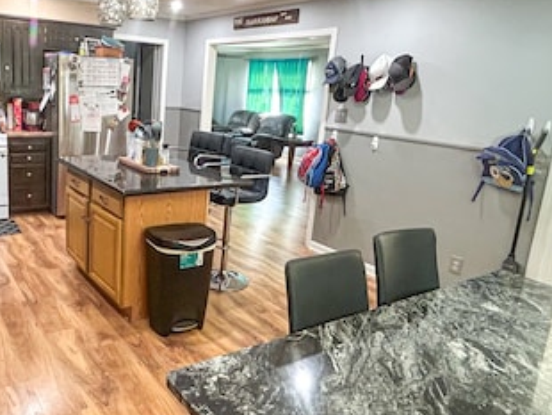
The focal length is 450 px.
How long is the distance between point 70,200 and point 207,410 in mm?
2695

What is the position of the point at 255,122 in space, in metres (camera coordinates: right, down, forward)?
(-0.54, -1.82, 9.56)

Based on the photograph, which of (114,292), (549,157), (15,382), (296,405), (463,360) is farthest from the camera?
(549,157)

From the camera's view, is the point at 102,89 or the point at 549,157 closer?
the point at 549,157

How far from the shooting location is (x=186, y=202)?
9.73ft

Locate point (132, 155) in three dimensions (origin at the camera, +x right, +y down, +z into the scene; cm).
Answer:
(-111, -40, 328)

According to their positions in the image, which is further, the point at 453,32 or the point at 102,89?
the point at 102,89

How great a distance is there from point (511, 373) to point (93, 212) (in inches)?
96.0

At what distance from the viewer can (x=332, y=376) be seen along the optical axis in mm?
1277

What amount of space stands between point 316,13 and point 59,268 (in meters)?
3.47

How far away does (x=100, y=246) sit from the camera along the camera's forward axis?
2937 mm

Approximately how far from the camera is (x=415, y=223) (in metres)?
4.12

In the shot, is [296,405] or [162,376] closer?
[296,405]

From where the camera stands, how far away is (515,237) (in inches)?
143

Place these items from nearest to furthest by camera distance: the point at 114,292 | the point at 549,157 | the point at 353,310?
the point at 353,310 < the point at 114,292 < the point at 549,157

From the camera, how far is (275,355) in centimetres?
133

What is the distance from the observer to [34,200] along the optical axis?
180 inches

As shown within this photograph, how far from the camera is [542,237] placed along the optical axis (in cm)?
360

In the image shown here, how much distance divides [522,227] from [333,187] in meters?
1.43

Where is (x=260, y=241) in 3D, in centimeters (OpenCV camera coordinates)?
(-23, 34, 487)

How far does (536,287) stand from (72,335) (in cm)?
235

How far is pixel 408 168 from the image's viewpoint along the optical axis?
4089mm

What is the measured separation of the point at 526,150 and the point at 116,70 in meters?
3.67
